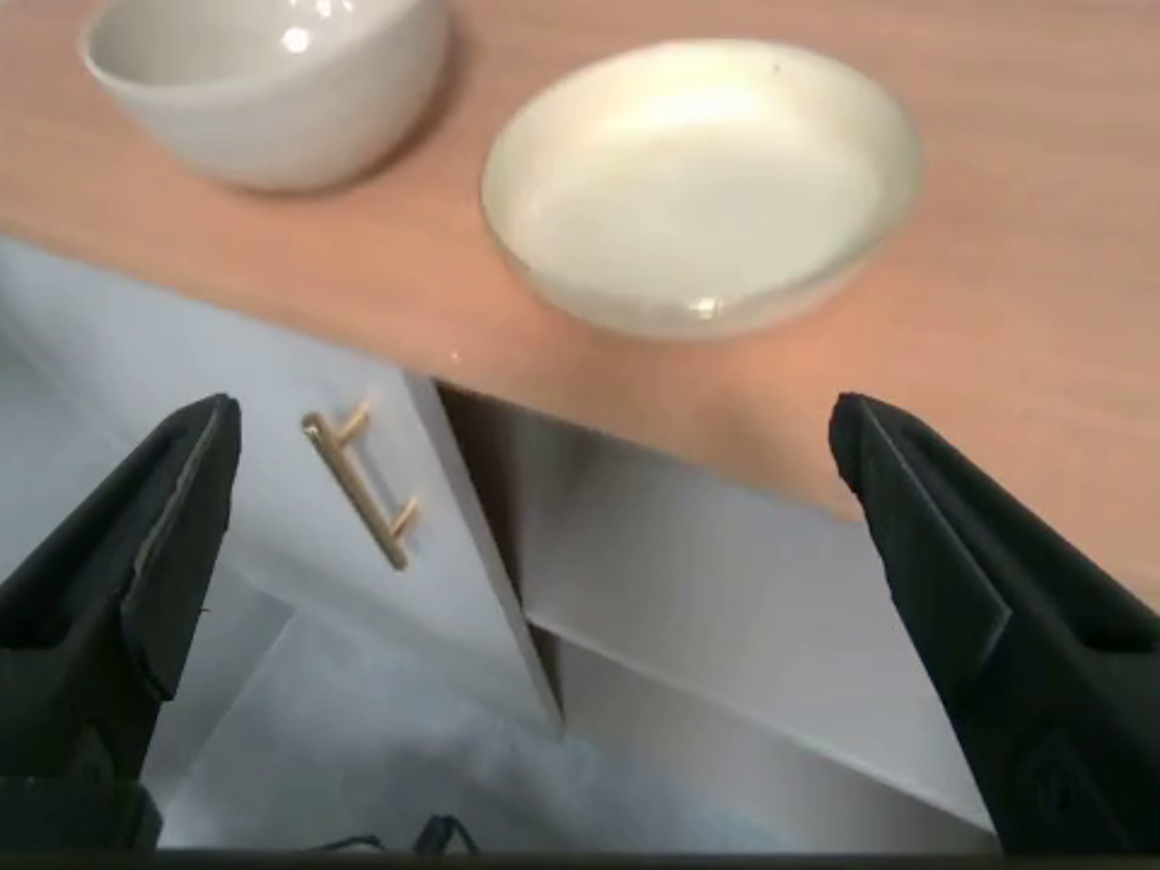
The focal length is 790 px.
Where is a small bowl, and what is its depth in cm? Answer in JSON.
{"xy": [697, 182], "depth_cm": 29.9}
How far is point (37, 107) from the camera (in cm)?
45.6
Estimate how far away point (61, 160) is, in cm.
42.3
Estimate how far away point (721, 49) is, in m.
0.300
